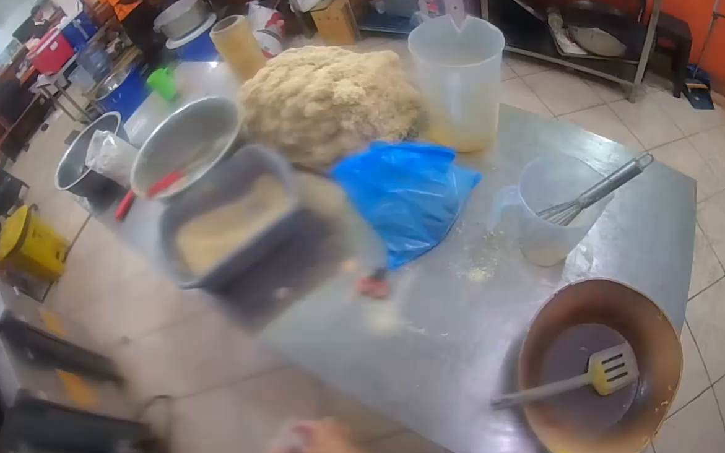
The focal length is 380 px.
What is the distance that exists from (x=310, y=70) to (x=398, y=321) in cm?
55.8

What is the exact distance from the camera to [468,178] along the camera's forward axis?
79.4cm

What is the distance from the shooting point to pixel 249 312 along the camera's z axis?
78.9 cm

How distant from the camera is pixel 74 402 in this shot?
4.963 ft

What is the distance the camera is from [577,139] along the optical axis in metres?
0.833

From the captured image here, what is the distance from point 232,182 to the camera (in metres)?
0.905

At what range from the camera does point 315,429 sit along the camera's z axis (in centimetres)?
57.9

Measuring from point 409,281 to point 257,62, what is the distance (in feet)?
2.214

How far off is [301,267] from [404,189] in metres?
0.271

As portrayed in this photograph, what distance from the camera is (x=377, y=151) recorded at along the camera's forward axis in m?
0.710

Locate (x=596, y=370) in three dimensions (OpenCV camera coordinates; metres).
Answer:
(0.404, 0.234, 0.527)

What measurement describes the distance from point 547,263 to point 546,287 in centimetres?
4.8

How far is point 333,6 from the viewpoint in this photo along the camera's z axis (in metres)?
2.596

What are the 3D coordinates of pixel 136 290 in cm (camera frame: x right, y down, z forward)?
(-127.7, 33.1, 185.8)

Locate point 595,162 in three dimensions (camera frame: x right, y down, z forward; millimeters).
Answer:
(540, -163, 760)

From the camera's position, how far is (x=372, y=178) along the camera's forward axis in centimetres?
70.2
